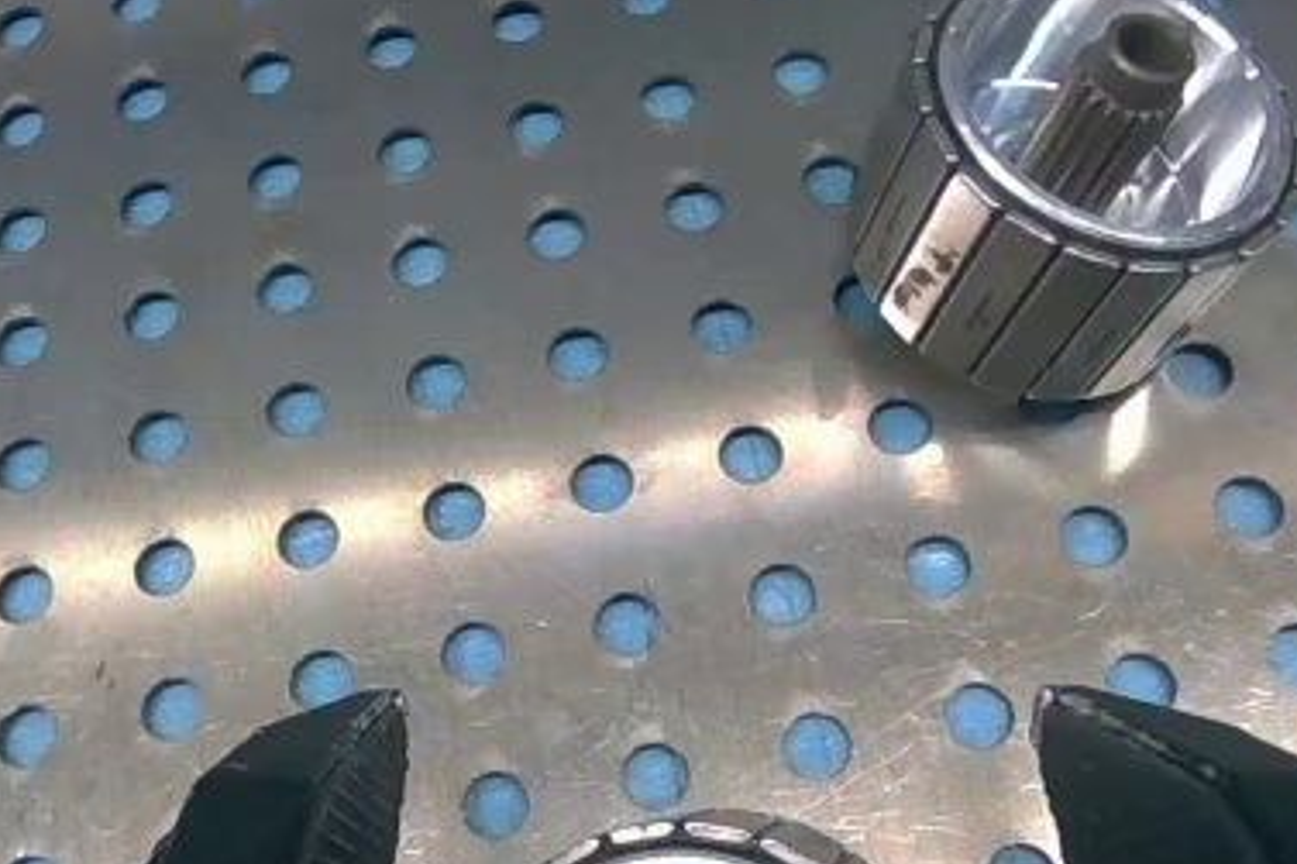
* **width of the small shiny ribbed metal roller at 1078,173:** 44 millimetres
